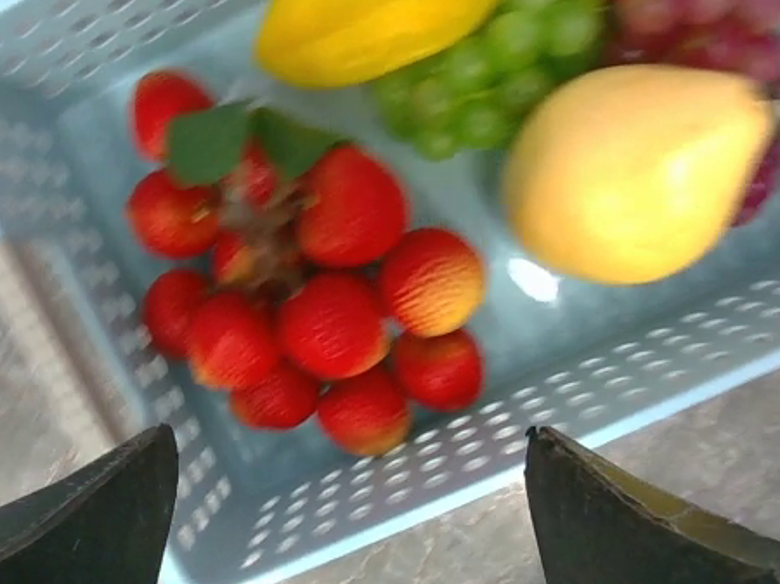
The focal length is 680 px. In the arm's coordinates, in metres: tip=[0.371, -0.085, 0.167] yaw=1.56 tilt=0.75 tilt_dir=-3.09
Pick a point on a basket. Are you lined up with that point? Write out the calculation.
Basket: at (13, 96)
Spot straight below the gripper: (365, 370)
Error right in the picture ≈ -0.133 m
Error up in the picture ≈ 0.099 m
Picture right, in the arm's axes = (cos(yaw), sin(yaw)) = (cos(1.56), sin(1.56)) = (0.011, 1.000)
Picture up, in the arm's axes = (-sin(yaw), cos(yaw)) = (-1.000, 0.011)
Move = error right × picture right + error up × picture up = -0.133 × (0.011, 1.000) + 0.099 × (-1.000, 0.011) = (-0.100, -0.132) m
Goal = tip + move = (0.371, -0.085) + (-0.100, -0.132) = (0.271, -0.217) m
Distance to move = √((-0.100)² + (-0.132)²) = 0.166 m
Lined up (within 0.02 m)? 0.166 ≥ 0.02, so no
